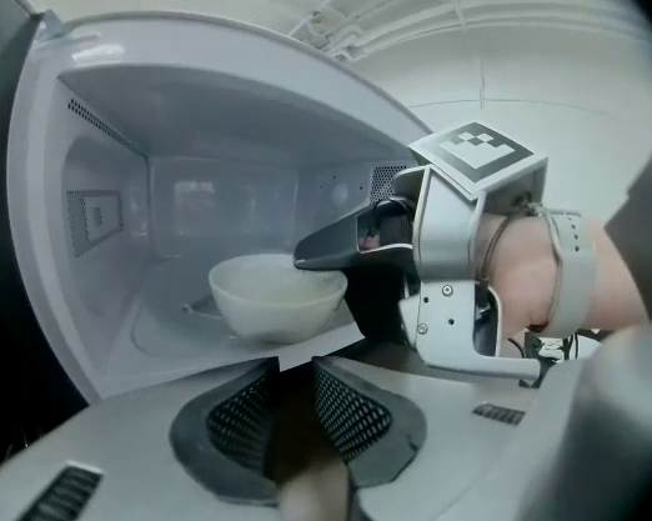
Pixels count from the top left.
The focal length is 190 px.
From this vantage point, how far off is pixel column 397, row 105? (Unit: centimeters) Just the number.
13.0

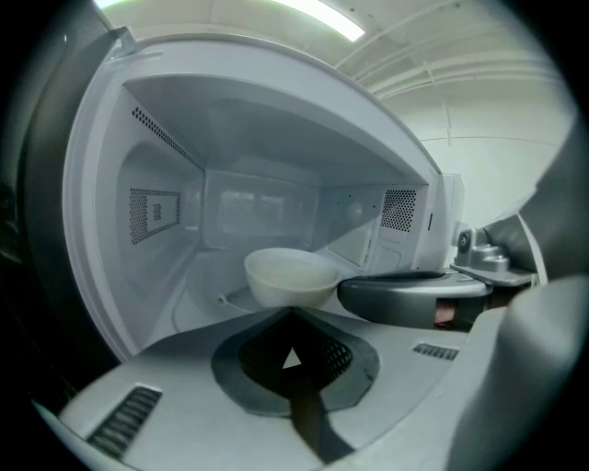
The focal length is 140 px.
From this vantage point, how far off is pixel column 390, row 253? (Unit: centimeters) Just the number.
17.5

